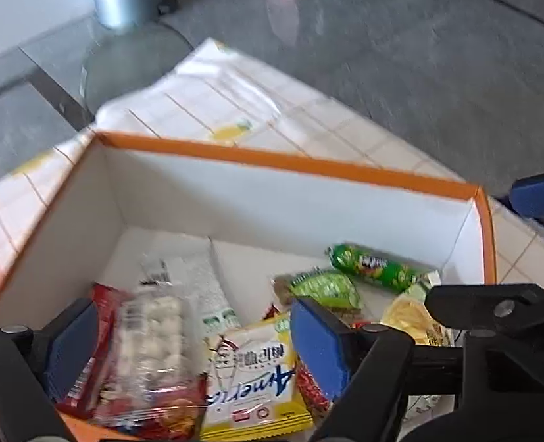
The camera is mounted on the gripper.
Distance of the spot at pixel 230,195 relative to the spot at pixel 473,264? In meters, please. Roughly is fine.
0.19 meters
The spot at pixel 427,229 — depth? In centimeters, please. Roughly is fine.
36 centimeters
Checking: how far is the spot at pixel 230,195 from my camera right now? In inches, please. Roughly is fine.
15 inches
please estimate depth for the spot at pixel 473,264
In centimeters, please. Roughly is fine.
31 centimeters
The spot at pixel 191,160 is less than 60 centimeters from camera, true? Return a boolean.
True
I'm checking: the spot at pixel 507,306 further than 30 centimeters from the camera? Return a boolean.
False
